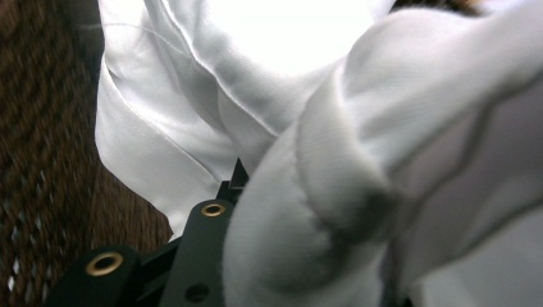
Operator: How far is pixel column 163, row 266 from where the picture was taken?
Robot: Roughly 7 centimetres from the viewpoint.
